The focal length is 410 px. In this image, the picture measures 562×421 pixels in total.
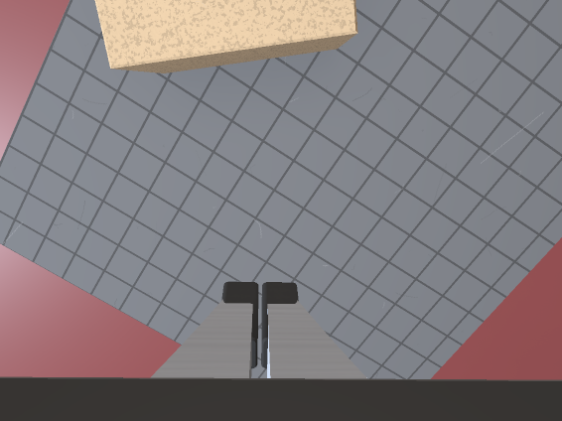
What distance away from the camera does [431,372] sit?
24.6 cm

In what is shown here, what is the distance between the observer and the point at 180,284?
0.233 m

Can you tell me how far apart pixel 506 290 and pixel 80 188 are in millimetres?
239

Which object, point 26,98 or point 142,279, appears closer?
point 26,98

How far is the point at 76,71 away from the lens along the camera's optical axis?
199 millimetres

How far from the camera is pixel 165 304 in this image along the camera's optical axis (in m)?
0.237

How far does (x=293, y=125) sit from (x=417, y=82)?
6.3 cm

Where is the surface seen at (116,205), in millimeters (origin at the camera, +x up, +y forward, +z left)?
(3, 219, 89)

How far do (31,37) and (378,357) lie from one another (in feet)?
0.831

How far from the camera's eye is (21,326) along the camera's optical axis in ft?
0.799

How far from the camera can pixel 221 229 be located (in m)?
0.222

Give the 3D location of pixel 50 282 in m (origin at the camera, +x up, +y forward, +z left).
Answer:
(-0.042, 0.234, 0.134)

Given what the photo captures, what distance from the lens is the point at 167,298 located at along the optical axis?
9.27 inches

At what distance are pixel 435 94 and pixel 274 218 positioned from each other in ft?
0.331

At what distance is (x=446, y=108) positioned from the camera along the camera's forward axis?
201 millimetres

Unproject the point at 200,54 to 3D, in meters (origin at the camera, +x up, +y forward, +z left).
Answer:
(0.052, 0.136, 0.027)

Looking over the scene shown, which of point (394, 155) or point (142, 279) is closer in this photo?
point (394, 155)

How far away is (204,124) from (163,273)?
0.088 meters

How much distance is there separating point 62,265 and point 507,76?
254mm

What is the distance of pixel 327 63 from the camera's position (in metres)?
0.196
